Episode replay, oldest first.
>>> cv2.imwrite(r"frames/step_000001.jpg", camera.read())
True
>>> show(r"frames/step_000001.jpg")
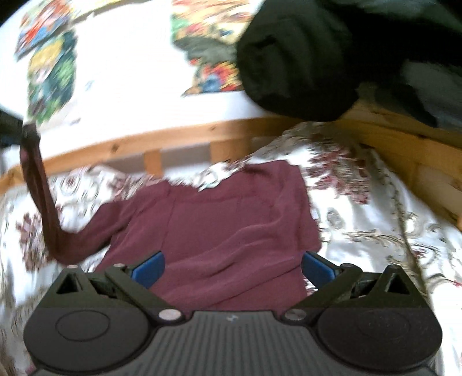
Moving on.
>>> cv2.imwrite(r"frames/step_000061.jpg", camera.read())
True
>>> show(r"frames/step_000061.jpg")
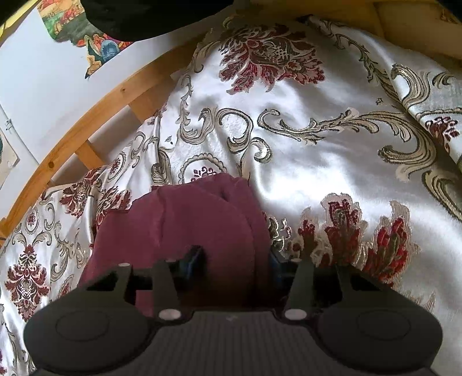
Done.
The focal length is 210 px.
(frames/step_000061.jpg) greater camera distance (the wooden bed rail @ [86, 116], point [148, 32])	wooden bed rail @ [86, 116]
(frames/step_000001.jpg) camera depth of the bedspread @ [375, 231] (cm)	29.3
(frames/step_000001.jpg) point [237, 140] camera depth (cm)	56.6
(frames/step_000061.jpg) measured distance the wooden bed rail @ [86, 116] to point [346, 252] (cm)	54.5
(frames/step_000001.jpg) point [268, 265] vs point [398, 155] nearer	point [268, 265]
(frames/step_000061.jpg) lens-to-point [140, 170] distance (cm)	29.7
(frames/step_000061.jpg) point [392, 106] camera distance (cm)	14.2
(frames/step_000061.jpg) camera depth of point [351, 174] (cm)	12.1
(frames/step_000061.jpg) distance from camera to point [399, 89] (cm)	12.7
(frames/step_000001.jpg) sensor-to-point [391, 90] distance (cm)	25.9
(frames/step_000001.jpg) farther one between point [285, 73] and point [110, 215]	point [110, 215]
